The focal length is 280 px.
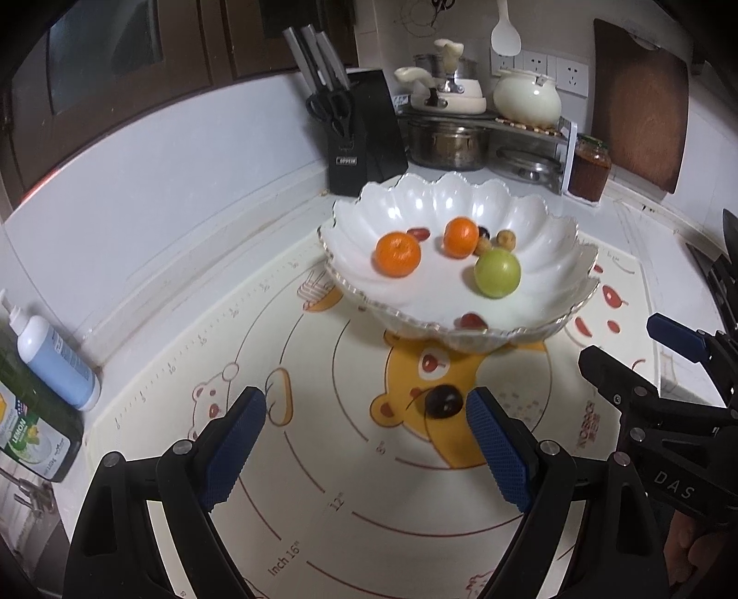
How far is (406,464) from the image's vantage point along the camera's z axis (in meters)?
0.176

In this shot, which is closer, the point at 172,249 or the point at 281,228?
the point at 172,249

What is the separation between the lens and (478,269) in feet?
0.834

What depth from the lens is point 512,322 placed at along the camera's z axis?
241mm

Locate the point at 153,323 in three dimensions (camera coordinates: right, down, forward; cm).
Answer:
(-28.6, 1.4, 30.5)

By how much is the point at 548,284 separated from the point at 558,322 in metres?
0.128

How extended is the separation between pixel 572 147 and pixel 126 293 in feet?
2.576

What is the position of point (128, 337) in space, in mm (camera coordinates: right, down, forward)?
(-327, 33, 289)

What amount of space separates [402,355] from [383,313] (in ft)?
0.232

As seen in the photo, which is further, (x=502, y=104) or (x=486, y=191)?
(x=502, y=104)

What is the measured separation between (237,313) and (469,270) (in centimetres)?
26.4

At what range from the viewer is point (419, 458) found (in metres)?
0.178

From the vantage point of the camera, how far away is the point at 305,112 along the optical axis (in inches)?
16.05

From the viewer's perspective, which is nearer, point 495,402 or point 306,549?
point 495,402

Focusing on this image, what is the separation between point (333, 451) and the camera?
0.616 feet

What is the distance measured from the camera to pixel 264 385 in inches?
9.12

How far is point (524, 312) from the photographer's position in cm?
24.6
